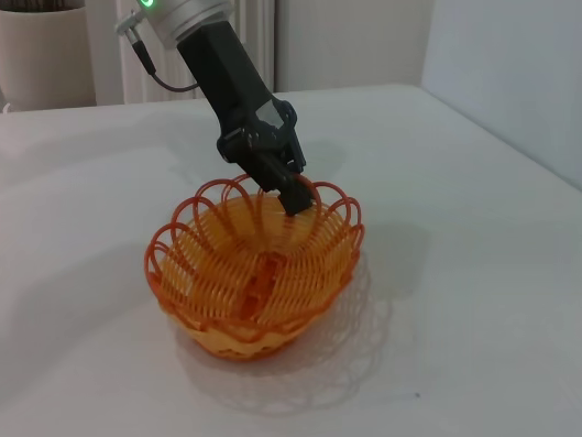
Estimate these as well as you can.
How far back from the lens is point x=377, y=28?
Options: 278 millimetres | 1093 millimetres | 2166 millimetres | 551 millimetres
1093 millimetres
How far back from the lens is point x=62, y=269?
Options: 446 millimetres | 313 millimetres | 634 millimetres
446 millimetres
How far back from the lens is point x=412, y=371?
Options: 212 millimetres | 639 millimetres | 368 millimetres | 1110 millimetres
368 millimetres
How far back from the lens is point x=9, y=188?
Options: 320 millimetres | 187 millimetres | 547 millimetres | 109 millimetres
547 millimetres
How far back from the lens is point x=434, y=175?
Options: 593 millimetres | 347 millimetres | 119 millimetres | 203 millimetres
593 millimetres
